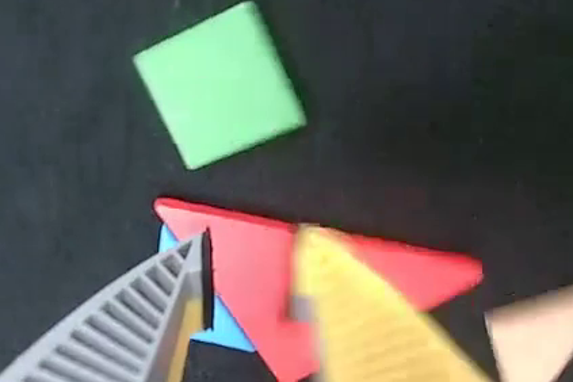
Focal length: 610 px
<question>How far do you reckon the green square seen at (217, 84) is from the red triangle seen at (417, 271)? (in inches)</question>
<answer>around 3.1 in</answer>
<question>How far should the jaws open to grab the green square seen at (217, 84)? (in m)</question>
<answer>around 0.037 m</answer>
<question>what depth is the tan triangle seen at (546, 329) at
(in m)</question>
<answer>around 0.183 m</answer>
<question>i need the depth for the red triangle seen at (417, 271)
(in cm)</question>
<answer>around 17.7 cm</answer>
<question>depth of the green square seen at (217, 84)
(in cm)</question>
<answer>around 16.8 cm</answer>
